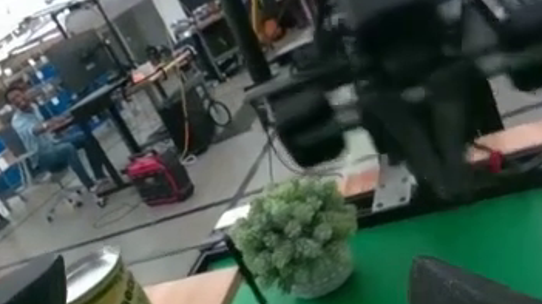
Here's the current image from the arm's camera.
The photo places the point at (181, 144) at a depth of 4.78m.
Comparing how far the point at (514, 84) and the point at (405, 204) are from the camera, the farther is the point at (405, 204).
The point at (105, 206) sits 4.58m from the camera.
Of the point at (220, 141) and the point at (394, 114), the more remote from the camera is the point at (220, 141).
